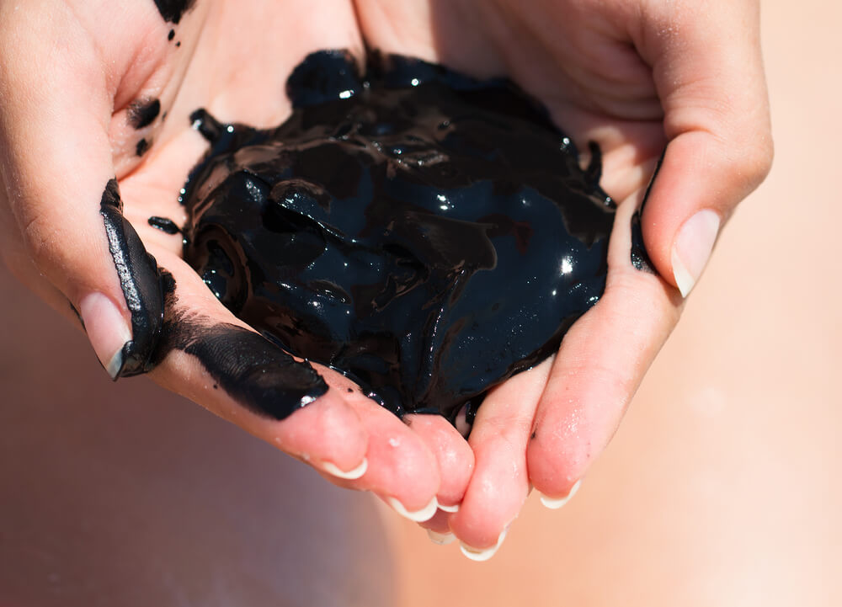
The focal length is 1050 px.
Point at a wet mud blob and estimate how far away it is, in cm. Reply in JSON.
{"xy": [401, 230], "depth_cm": 17.5}
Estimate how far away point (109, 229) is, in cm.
15.7
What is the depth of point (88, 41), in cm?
16.9
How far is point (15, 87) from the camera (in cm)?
16.1
